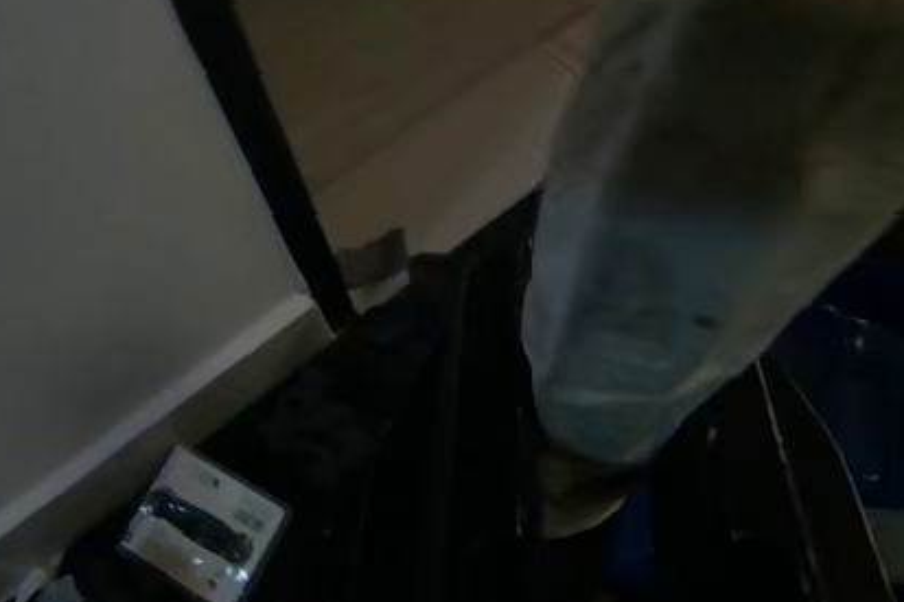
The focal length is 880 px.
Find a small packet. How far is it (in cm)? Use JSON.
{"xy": [204, 528], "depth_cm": 61.9}
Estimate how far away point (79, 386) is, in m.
0.550
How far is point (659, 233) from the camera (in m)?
0.057
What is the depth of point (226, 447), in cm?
65.7
